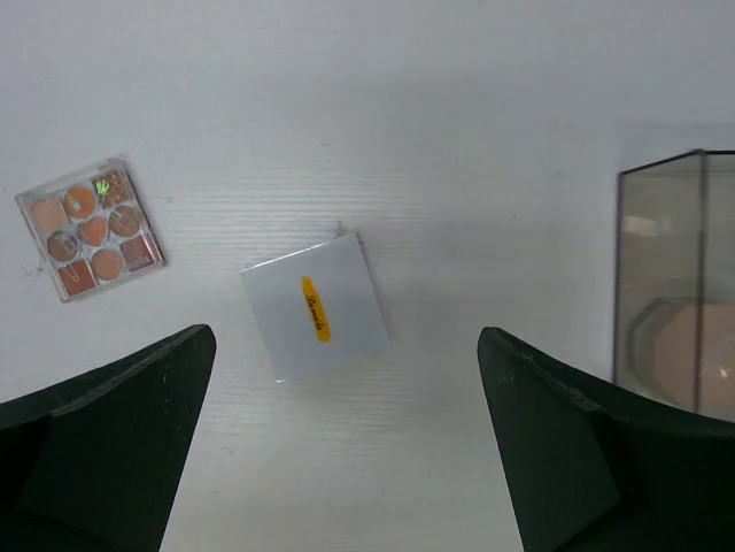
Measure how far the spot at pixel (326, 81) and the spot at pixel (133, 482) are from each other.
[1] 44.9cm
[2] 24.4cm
2
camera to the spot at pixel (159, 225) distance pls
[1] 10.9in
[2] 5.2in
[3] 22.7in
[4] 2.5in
1
